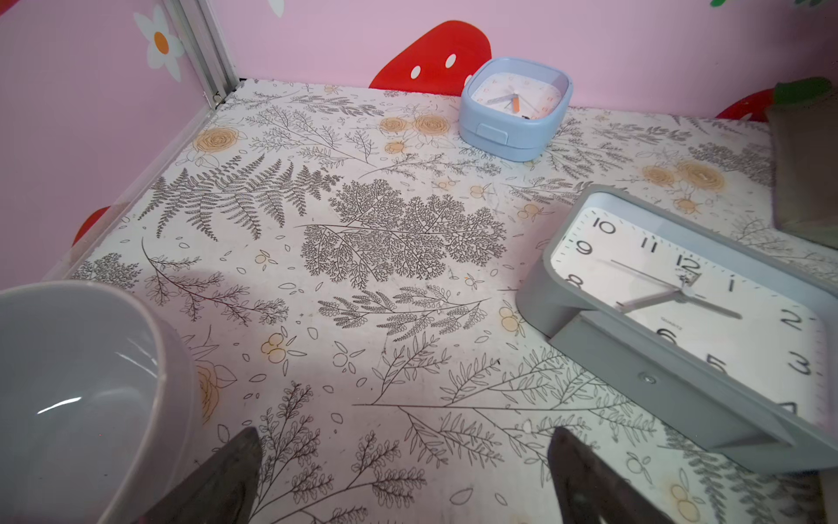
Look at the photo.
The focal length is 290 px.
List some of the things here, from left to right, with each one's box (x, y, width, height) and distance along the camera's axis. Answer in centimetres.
1. light blue clock: [459, 58, 114, 104]; 26.8 cm
2. gray rectangular clock: [516, 186, 322, 287]; 14.3 cm

